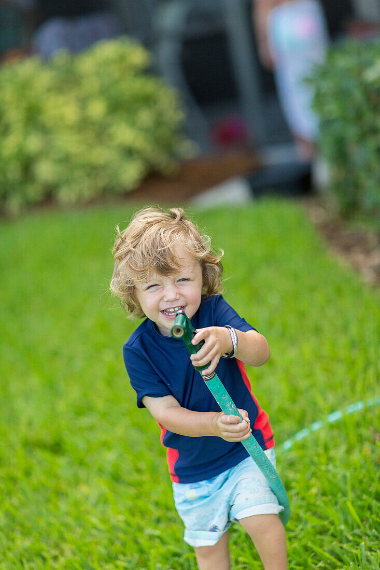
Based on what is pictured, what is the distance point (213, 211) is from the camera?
575cm

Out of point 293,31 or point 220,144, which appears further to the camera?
point 220,144

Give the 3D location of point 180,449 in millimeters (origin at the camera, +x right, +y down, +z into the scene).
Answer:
(-25, 414, 1417)

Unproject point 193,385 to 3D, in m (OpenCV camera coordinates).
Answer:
(0.01, 0.24, 1.35)

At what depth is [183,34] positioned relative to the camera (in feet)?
28.1

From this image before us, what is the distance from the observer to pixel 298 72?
19.8ft

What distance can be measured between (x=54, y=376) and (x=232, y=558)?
1.88 meters

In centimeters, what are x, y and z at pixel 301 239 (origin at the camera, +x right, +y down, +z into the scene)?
(86, -35, 432)

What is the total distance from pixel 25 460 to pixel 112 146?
19.7 ft

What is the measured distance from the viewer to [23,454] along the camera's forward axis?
262cm

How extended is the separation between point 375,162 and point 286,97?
3419 millimetres

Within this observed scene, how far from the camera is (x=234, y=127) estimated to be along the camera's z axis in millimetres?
9023

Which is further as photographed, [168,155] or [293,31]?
[168,155]

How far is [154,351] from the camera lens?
135 centimetres

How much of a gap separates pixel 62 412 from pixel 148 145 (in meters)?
5.57

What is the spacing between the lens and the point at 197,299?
127 cm

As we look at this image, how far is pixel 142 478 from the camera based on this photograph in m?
2.22

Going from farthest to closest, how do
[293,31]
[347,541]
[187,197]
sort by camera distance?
1. [187,197]
2. [293,31]
3. [347,541]

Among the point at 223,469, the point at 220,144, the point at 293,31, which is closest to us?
the point at 223,469

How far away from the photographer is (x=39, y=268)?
5305mm

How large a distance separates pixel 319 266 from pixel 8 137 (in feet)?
19.4

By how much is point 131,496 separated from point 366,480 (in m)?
0.89

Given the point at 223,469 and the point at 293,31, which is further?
the point at 293,31
